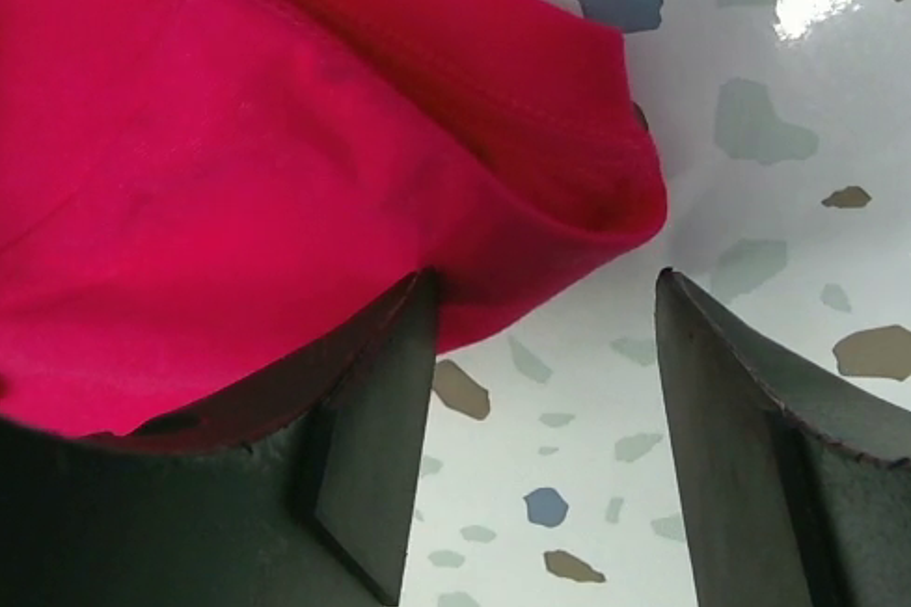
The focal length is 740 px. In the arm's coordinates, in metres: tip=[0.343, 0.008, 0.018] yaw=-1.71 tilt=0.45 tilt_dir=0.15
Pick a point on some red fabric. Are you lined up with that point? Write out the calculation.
Red fabric: pixel (235, 105)
Where the gripper would land: (544, 289)
Error right in the picture ≈ -0.057 m
Error up in the picture ≈ 0.037 m
Picture right, in the arm's axes = (cos(yaw), sin(yaw)) = (cos(-1.71), sin(-1.71)) = (-0.139, -0.990)
Picture up, in the arm's axes = (-sin(yaw), cos(yaw)) = (0.990, -0.139)
Move = error right × picture right + error up × picture up = -0.057 × (-0.139, -0.990) + 0.037 × (0.990, -0.139) = (0.045, 0.051) m
New position = tip + move = (0.343, 0.008) + (0.045, 0.051) = (0.388, 0.059) m
Length of the move = √(0.045² + 0.051²) = 0.068 m
Lined up (within 0.02 m)? 0.068 ≥ 0.02, so no
